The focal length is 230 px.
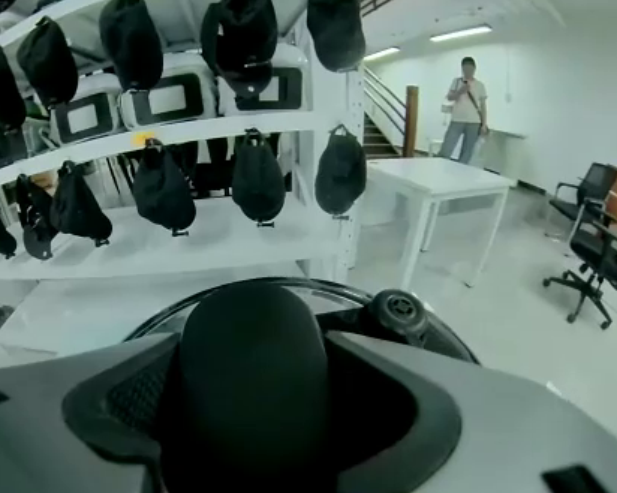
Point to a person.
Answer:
(469, 108)

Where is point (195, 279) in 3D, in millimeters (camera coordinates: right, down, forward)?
(-658, 208, 1220)

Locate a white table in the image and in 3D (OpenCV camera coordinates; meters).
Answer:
[436,185], at (0.601, -0.268, 0.999)

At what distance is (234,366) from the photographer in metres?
0.089

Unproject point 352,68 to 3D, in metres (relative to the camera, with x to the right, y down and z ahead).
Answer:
(0.139, -0.458, 0.499)

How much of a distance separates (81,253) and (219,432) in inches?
37.65

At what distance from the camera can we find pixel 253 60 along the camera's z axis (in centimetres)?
41.9

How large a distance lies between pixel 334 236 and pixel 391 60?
5.154 metres

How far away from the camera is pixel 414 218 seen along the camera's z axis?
1.018 metres

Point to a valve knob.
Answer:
[396, 315]

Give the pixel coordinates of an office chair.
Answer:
(601, 246)

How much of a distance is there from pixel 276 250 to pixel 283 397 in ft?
2.232

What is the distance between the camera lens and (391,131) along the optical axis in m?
3.922

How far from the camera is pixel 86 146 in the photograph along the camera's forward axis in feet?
1.223

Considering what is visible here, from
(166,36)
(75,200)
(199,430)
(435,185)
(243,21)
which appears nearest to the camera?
(199,430)

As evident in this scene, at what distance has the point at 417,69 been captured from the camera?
11.368ft

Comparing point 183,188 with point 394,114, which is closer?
point 183,188

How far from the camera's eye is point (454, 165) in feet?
4.762

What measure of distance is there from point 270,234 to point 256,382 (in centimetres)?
75.8

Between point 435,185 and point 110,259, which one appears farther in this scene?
point 435,185

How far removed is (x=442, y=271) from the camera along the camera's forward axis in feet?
5.620
